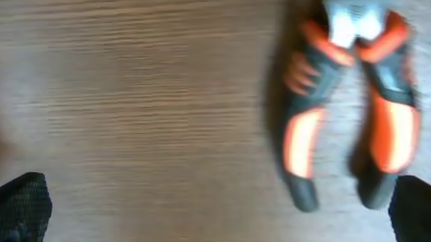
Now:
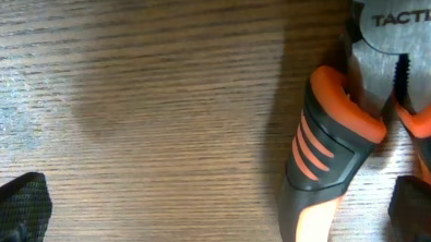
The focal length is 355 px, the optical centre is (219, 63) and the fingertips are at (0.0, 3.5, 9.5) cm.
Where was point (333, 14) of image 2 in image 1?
out of view
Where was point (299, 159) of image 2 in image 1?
[293, 84]
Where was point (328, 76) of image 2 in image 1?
[311, 23]
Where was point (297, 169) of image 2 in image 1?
[291, 92]
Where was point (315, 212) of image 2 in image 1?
[303, 121]
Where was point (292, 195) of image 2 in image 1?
[286, 111]
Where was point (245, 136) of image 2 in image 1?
[254, 75]
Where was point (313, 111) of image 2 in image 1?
[303, 45]
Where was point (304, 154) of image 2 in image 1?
[297, 79]
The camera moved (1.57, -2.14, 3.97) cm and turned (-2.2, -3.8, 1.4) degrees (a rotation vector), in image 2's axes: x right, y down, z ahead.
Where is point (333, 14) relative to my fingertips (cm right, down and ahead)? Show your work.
In image 1: out of view, so can't triangulate
Depth ≈ 7.7 cm
Right of the camera = (x - centre x) × depth / focal length = (333 - 219) × 7.7 / 355 = 2.5 cm
Down from the camera = (y - centre y) × depth / focal length = (14 - 63) × 7.7 / 355 = -1.1 cm
Offset = (right, down, depth) - fingertips = (2.5, -1.1, 7.7) - (0.0, 3.5, 9.5) = (2.5, -4.6, -1.8) cm
Would closing now pinch that exact spot? no
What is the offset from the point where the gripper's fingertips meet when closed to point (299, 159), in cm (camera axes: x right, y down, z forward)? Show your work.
In image 1: (293, 84)
Lens distortion: small
With the camera's turn undone = (293, 84) rotated by (2.2, 3.8, -1.4) degrees = (318, 68)
Shift in y = 68 - 159 = -91 px
Pixels from centre = 68 - 63 = 5 px
Depth = (focal length × move down - pixels from centre × move ahead) / shift = (355 × (-2.14) - 5 × 3.97) / (-91) = (-759.7 - 19.85) / (-91) = -779.55 / (-91) = 8.6 cm
Right of the camera = (x - centre x) × depth / focal length = (299 - 219) × 8.6 / 355 = 1.9 cm
Down from the camera = (y - centre y) × depth / focal length = (159 - 63) × 8.6 / 355 = 2.3 cm
Offset = (right, down, depth) - fingertips = (1.9, 2.3, 8.6) - (0.0, 3.5, 9.5) = (1.9, -1.2, -0.9) cm
Would closing now pinch that exact spot? maybe
